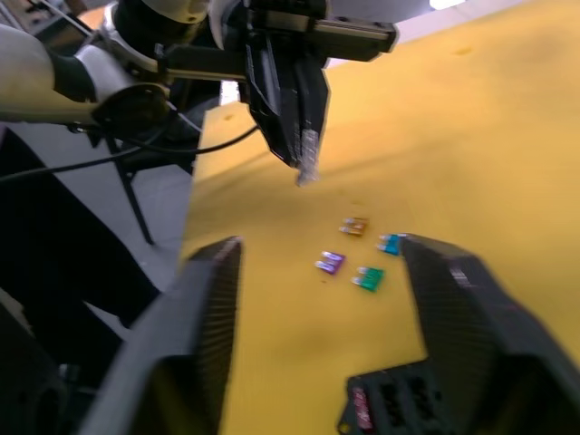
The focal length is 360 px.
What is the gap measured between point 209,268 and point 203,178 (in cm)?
34.5

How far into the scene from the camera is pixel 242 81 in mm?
183

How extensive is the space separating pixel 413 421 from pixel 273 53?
18.8 centimetres

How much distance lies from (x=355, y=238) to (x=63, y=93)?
260 millimetres

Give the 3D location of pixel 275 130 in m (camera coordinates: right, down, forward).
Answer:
(-0.007, -0.036, 0.146)

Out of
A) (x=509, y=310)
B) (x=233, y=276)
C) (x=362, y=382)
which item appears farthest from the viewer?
(x=362, y=382)

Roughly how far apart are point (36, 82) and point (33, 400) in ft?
0.737

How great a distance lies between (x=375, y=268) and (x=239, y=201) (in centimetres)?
16.0

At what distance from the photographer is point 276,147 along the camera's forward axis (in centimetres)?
14.6

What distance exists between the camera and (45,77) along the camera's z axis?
0.860ft

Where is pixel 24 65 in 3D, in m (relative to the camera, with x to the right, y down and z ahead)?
(-0.194, -0.109, 0.250)

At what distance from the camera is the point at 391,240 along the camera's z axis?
27.0 cm

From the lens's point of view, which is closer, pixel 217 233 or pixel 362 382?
pixel 362 382

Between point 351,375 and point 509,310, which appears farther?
point 351,375

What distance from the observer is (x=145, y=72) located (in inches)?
11.57

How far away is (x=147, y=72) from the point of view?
11.60 inches

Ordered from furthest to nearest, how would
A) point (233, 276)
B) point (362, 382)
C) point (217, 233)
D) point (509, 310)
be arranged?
point (217, 233) > point (362, 382) > point (233, 276) > point (509, 310)

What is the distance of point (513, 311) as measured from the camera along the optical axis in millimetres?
63

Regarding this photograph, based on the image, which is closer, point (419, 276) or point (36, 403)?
point (419, 276)

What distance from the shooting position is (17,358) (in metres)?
0.227

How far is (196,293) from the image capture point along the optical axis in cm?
6.6

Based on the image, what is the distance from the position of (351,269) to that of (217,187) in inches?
7.39

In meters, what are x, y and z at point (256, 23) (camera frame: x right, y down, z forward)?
(-0.017, -0.093, 0.168)
